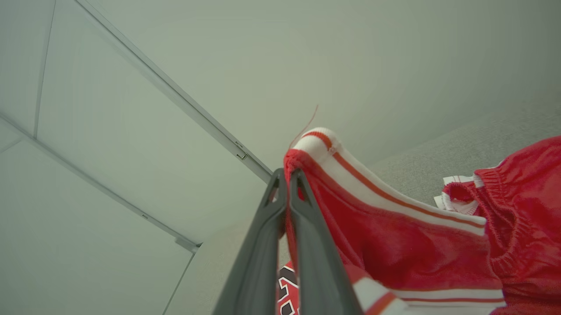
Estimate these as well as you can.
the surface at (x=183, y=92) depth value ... 25.2 in
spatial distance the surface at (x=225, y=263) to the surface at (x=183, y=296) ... 5.6 in
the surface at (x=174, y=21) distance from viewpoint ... 20.5 in
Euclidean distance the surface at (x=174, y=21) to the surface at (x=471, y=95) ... 29.6 in
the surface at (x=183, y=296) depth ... 19.9 in
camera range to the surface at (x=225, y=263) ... 19.1 in
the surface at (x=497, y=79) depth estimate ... 18.8 in
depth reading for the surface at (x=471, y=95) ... 20.2 in
